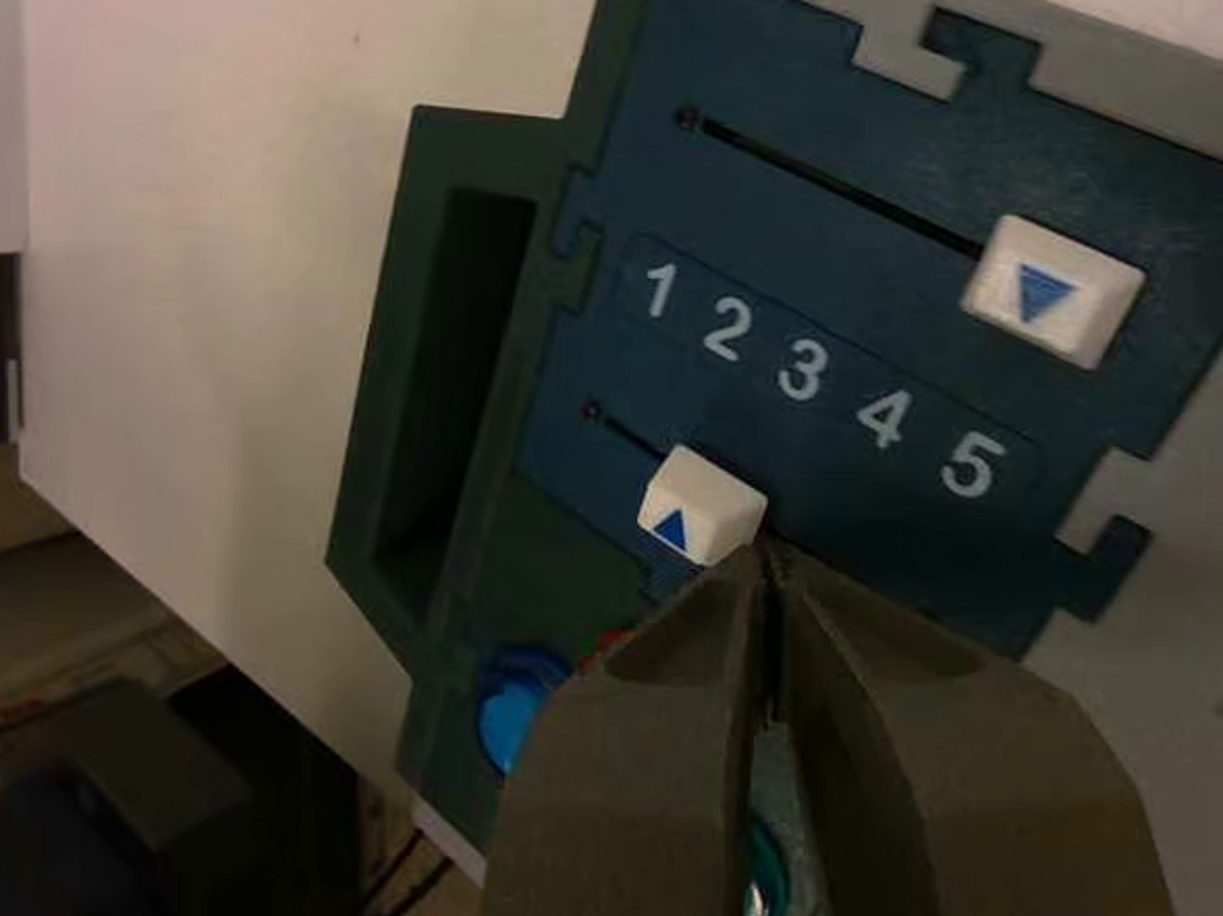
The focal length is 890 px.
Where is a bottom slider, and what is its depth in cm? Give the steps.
Location: (702, 509)
Opposite edges: (675, 549), (725, 473)
Span in the image = √((725 - 675)² + (549 - 473)²) = 91 px
Actual span ≈ 1.5 cm
Distance from the camera = focal length · actual span / span in the image = 890 · 1.5 / 91 = 14.7 cm
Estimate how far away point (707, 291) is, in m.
0.147
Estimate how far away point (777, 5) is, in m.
0.130
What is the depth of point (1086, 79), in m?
0.112
